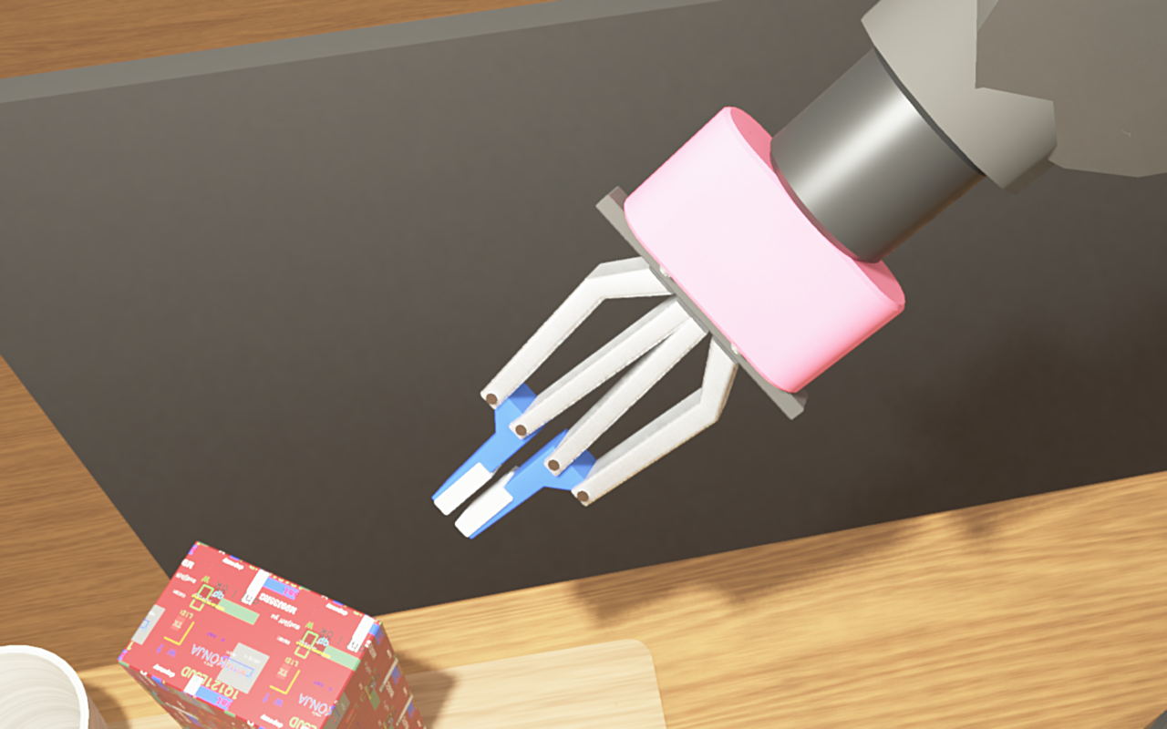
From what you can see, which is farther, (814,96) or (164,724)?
(814,96)

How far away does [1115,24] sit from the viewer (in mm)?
300

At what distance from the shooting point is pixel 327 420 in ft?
3.396

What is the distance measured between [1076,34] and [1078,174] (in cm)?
69.5

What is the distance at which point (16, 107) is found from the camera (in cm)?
69.9

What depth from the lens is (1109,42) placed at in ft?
1.000

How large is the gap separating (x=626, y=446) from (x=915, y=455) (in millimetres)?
949

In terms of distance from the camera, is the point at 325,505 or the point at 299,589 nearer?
the point at 299,589

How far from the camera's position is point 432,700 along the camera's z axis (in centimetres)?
65.2

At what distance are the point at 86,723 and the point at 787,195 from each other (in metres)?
0.397

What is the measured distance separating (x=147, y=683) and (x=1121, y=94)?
1.416ft

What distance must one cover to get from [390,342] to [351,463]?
0.188 meters

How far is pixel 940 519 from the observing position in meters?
0.707

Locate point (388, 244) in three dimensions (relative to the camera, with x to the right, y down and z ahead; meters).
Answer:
(-0.137, -0.084, 0.861)

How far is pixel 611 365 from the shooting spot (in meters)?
0.409

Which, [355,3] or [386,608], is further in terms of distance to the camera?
[355,3]

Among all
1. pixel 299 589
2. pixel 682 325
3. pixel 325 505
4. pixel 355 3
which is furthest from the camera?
pixel 355 3

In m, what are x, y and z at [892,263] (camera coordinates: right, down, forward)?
(0.252, -0.082, 1.000)

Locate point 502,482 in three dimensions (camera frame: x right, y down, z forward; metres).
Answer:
(-0.029, 0.043, 0.444)

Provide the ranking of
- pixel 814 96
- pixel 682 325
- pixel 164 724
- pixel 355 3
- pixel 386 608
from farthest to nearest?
pixel 355 3 > pixel 386 608 > pixel 814 96 > pixel 164 724 > pixel 682 325

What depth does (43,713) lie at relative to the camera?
2.012 feet

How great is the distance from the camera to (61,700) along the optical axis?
0.604 metres

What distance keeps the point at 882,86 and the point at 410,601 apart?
44.37 inches
